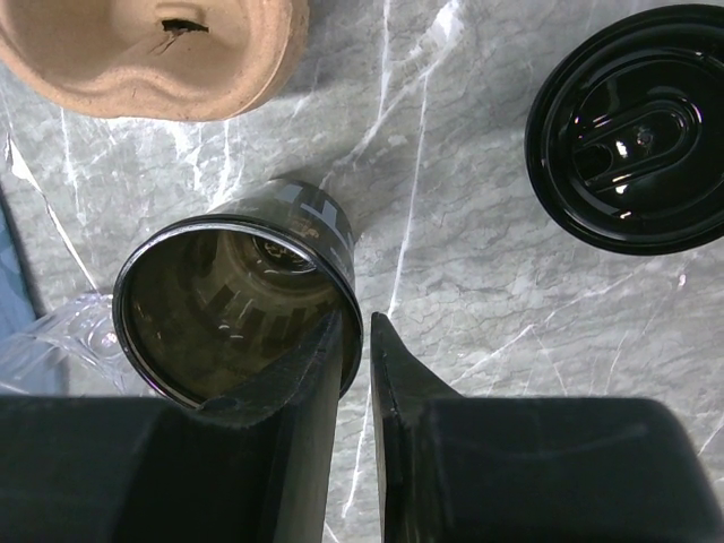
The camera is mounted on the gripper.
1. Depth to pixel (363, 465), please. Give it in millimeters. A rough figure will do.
328 millimeters
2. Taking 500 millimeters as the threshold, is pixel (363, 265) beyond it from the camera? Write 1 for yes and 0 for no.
0
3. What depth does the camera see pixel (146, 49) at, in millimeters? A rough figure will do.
160 millimeters
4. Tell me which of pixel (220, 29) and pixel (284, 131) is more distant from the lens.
Pixel (284, 131)
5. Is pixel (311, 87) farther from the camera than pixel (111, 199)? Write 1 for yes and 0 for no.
0
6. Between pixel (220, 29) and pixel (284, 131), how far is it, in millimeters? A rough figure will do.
55 millimeters
